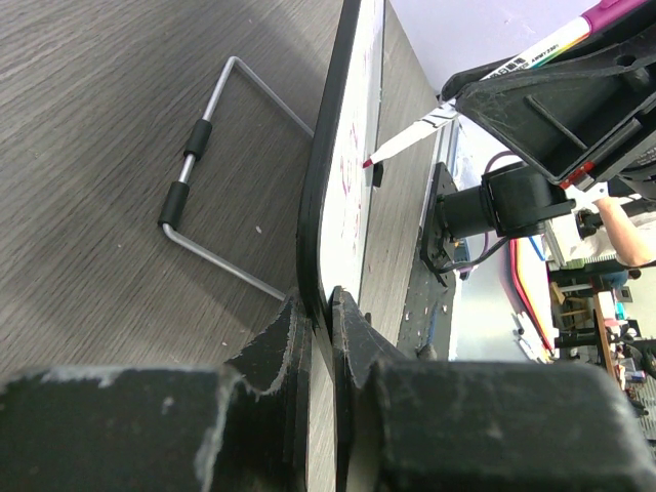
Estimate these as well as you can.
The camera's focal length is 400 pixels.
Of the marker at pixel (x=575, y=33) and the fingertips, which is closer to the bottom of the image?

the fingertips

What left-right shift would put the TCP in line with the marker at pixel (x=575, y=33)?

right: 0.125 m

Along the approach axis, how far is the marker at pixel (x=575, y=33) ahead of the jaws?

0.123 m

